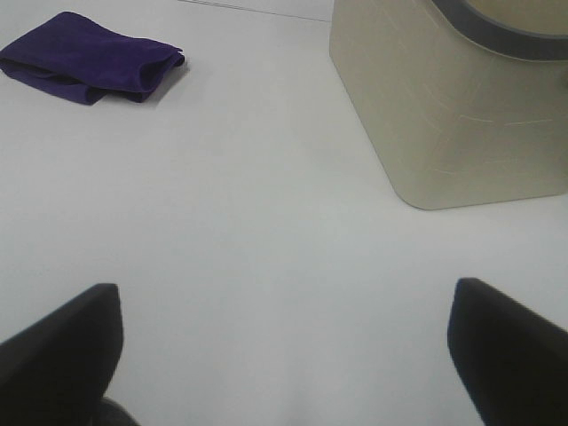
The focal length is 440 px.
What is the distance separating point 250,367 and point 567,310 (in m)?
0.28

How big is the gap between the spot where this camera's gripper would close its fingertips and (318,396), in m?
0.24

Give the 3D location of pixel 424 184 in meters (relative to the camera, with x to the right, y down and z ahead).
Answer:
(0.128, -0.012, 0.407)

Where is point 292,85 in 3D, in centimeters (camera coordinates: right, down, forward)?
(1.0, -14.1, 56.0)

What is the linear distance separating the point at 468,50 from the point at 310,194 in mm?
213

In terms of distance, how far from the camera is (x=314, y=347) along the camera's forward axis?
0.36 meters

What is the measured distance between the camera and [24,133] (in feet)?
1.57

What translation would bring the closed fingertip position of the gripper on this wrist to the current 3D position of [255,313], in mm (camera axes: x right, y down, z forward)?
(-24, 66, 251)

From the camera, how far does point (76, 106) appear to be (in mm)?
509

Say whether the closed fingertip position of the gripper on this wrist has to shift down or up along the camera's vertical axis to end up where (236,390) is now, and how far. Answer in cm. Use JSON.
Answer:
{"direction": "down", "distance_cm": 11.2}

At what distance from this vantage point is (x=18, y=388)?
2.99 inches

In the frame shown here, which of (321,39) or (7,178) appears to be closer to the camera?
(7,178)

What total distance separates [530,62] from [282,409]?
0.29 metres

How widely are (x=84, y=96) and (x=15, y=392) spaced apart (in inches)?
19.46

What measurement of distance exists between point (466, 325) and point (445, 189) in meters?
0.32

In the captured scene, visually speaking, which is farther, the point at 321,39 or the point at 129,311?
the point at 321,39

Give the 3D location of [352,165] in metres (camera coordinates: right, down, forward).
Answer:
(0.075, -0.035, 0.484)

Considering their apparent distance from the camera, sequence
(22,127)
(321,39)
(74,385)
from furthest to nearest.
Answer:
1. (321,39)
2. (22,127)
3. (74,385)

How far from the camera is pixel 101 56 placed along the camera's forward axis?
0.55m

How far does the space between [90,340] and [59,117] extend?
462mm

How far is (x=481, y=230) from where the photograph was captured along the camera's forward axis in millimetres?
441

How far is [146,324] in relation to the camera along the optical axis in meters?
0.36

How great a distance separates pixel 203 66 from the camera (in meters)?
0.57

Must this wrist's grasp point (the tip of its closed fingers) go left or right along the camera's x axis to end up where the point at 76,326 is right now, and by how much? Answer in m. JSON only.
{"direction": "left", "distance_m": 0.045}

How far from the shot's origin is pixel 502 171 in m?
0.40

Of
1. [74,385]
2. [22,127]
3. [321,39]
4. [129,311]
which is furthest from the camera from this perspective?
[321,39]

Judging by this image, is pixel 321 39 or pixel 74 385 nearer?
pixel 74 385
